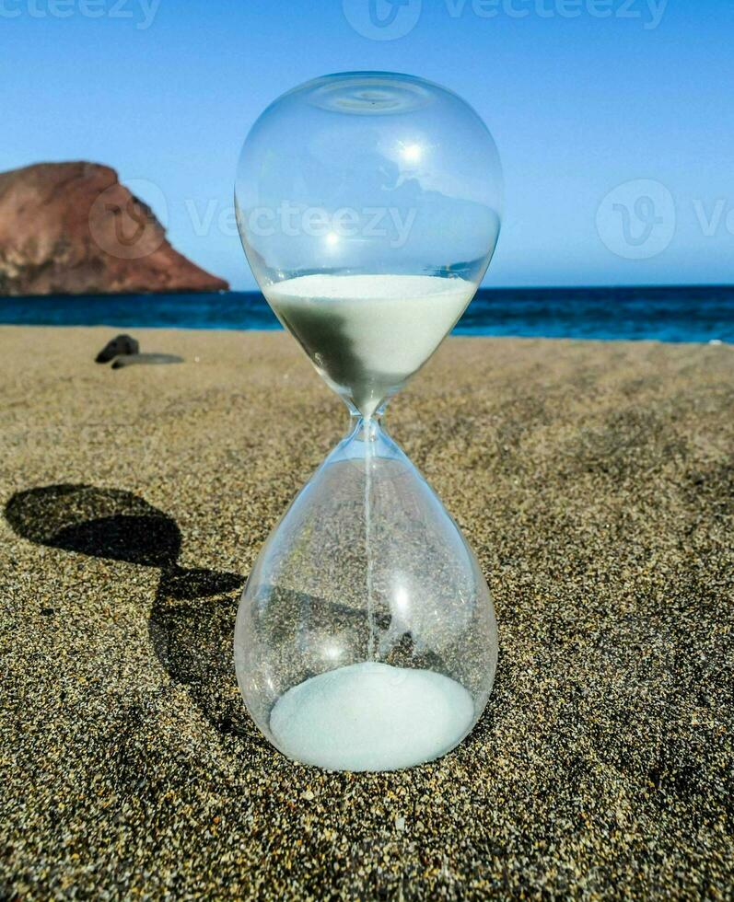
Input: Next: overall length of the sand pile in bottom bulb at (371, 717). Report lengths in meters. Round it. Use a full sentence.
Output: At its longest, the sand pile in bottom bulb at (371, 717) measures roughly 0.05 meters.
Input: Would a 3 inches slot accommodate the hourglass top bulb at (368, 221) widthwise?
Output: yes
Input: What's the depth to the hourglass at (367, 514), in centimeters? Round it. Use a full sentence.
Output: Seen from the camera, the hourglass at (367, 514) lies at a depth of 30 centimeters.
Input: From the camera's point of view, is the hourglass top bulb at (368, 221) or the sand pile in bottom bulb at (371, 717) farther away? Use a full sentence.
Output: Between the sand pile in bottom bulb at (371, 717) and the hourglass top bulb at (368, 221), the one lying at greater depth is the sand pile in bottom bulb.
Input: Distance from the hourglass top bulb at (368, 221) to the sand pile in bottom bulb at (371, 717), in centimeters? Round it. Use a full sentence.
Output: The actual distance between the sand pile in bottom bulb at (371, 717) and the hourglass top bulb at (368, 221) is close to 12 centimeters.
